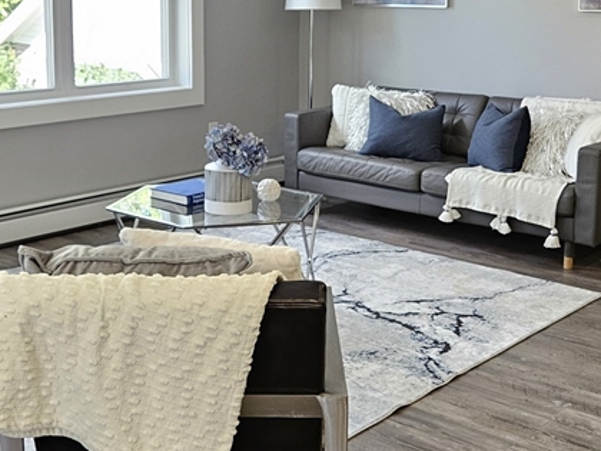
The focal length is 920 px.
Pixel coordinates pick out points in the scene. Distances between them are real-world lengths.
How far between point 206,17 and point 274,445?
4370 mm

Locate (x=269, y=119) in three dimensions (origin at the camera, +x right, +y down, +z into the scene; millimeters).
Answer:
(-224, -766, 6590)

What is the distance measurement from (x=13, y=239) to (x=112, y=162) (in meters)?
0.81

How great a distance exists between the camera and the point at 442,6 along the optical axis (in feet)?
19.4

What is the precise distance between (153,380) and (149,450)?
0.15 metres

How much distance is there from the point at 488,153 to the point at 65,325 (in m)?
3.62

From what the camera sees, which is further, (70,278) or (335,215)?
(335,215)

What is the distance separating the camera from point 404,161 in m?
5.43

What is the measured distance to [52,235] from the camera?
17.3 ft

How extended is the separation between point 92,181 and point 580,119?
9.22 ft

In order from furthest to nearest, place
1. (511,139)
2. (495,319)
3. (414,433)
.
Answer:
1. (511,139)
2. (495,319)
3. (414,433)

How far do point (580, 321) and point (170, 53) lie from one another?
10.3ft

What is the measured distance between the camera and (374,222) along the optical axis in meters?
5.66

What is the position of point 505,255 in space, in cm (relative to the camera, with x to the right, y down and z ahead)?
(109, 15, 505)

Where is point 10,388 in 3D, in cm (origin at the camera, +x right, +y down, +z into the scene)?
(-59, 33, 188)

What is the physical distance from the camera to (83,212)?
17.7 feet

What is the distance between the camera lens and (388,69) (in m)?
6.27

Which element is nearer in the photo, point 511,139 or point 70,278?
point 70,278

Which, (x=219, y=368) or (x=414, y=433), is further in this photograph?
(x=414, y=433)

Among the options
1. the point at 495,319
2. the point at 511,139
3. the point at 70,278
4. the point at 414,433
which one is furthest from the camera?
the point at 511,139

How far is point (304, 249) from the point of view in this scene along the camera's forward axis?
16.1 ft

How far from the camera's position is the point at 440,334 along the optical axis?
389 cm

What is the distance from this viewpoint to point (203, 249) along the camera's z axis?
2.07 metres
